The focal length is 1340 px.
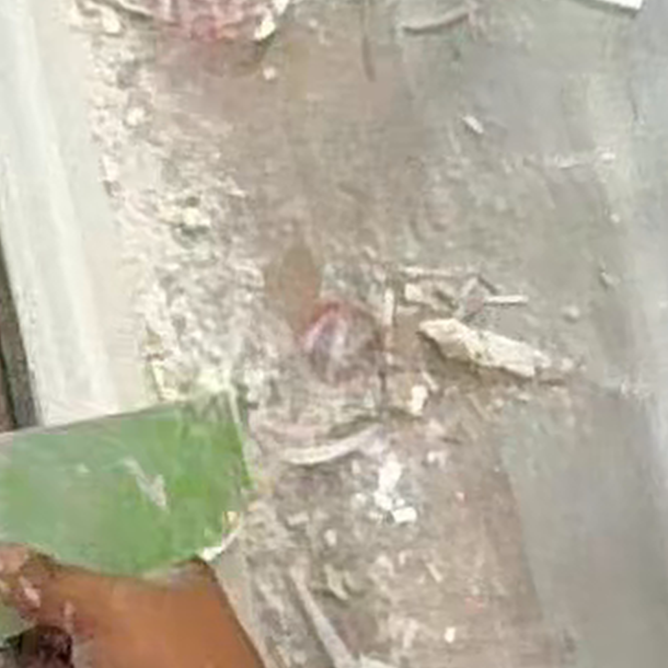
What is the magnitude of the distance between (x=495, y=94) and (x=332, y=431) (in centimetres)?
35.6

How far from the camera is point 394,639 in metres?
1.218

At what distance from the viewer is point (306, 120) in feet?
4.254

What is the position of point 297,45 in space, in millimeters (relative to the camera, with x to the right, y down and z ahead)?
(-35, -275, 1298)

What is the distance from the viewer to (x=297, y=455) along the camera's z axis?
1.249 m

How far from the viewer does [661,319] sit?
1250 mm

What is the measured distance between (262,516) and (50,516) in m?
0.772

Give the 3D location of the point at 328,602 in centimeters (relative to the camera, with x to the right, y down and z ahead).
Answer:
(-0.5, 24.7, 122.4)

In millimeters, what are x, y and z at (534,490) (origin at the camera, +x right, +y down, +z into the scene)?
(185, 145, 1228)

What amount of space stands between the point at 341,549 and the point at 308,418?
0.125 meters

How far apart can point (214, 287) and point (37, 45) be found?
283mm

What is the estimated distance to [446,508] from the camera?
1229 mm

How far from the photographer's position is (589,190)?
1.268 meters

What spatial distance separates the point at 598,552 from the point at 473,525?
0.122 m

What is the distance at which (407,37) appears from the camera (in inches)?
51.01

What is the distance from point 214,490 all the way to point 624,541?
85.0cm

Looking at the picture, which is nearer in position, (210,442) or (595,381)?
(210,442)

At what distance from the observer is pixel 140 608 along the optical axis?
16.84 inches

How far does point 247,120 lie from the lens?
4.268 ft

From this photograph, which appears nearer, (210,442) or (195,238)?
(210,442)

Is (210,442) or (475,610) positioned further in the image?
(475,610)
